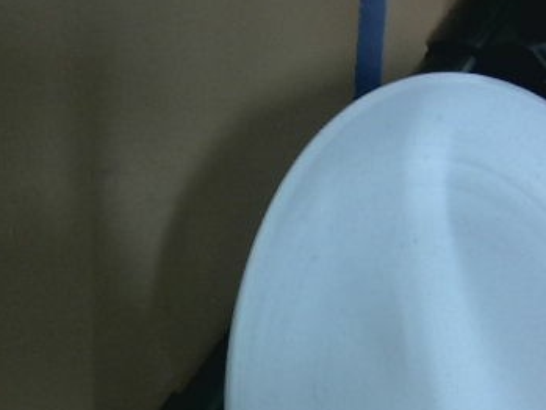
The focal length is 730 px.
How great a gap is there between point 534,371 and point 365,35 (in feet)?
0.424

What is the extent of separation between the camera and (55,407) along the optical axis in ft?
0.730

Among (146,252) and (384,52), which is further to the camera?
(384,52)

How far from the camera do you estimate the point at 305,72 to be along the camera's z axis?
0.240 metres

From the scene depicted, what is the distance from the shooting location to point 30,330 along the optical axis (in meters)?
0.218

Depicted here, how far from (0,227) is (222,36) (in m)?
0.087

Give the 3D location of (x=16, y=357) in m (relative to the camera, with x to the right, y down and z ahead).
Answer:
(-0.077, 0.046, 0.217)

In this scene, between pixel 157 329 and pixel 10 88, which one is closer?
pixel 10 88

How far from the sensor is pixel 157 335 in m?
0.231

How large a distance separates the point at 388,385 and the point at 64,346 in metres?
0.101

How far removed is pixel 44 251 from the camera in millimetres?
217

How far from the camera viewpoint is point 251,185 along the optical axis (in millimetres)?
237

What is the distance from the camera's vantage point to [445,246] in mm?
235

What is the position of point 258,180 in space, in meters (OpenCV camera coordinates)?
(-0.005, -0.008, 0.238)

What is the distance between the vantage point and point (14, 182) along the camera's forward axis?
21.2cm

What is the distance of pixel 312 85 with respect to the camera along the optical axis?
0.241m

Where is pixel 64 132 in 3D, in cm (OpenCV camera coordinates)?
(-6.0, -2.1, 21.6)

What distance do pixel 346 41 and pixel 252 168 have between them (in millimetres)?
52

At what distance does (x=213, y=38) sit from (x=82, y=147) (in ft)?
0.170

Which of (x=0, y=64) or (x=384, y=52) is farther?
(x=384, y=52)

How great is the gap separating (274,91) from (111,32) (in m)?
0.053
